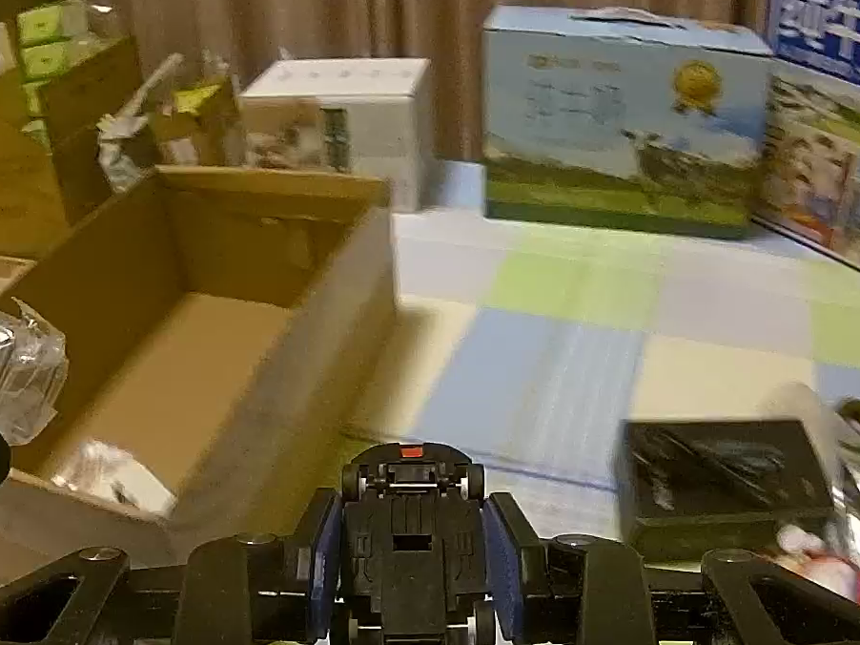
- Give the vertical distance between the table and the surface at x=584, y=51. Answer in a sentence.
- Its height is 18.9 cm.
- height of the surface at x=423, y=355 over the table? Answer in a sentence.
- It's 0.0 cm up.
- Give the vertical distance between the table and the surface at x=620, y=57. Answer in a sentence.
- Its height is 18.6 cm.
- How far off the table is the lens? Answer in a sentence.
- The camera is at 34.5 cm.
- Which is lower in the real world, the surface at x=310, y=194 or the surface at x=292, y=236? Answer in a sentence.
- The surface at x=292, y=236 is lower.
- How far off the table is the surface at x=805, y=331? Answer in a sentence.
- Its height is 0.0 cm.
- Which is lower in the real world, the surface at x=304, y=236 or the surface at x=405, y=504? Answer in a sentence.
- The surface at x=304, y=236 is lower.
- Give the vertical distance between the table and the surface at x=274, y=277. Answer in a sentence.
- Its height is 3.3 cm.
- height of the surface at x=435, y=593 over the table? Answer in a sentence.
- Its height is 23.9 cm.
